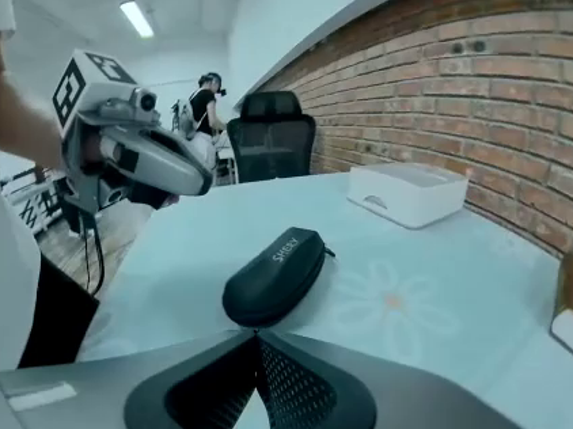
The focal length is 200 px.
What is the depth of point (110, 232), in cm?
230.7
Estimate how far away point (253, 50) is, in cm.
192.0
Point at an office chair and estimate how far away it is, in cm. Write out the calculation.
Pixel: (270, 133)
Edges: (229, 140), (316, 129)
Span in pixels = √((316 − 229)² + (140 − 129)²) = 88 px
Real span ≈ 52.0 cm
Depth = focal length × real span / span in pixels = 200 × 52.0 / 88 = 118.2 cm
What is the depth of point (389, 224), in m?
0.375
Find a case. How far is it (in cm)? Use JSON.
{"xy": [277, 277], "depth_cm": 19.2}
